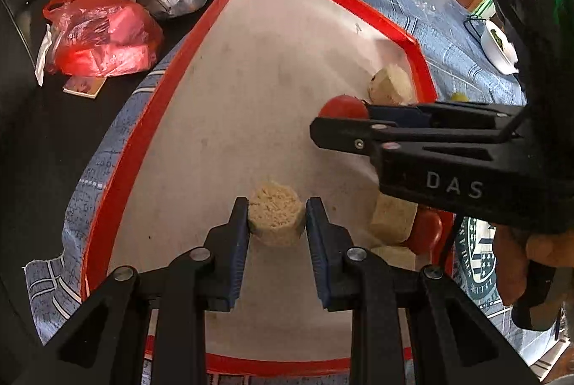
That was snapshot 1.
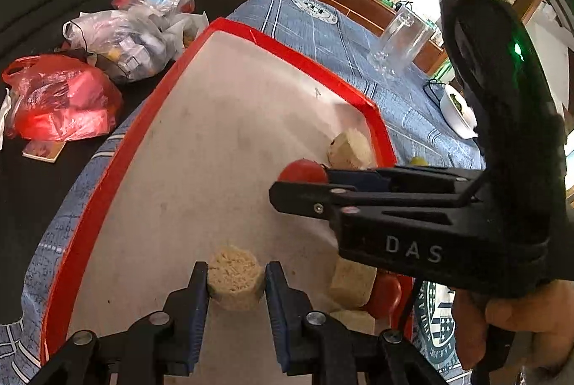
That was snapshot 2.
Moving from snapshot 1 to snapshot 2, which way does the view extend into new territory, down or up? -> up
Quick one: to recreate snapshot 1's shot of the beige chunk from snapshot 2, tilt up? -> no
